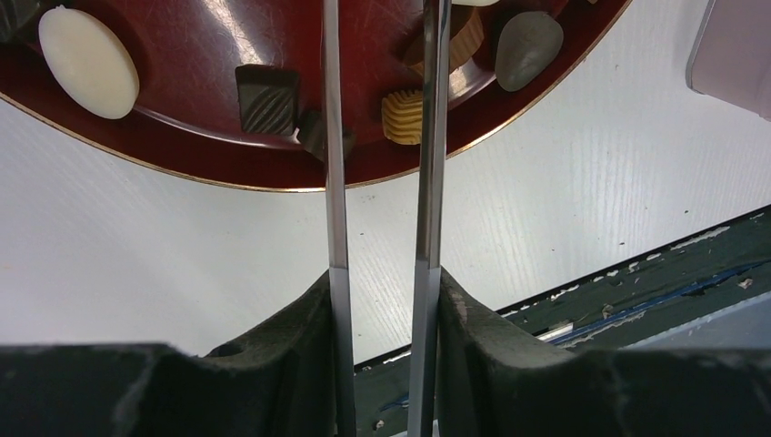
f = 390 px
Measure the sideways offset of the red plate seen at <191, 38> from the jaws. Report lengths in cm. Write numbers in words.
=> Left by eight centimetres.
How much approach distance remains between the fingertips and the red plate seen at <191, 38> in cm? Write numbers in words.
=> Eight centimetres.
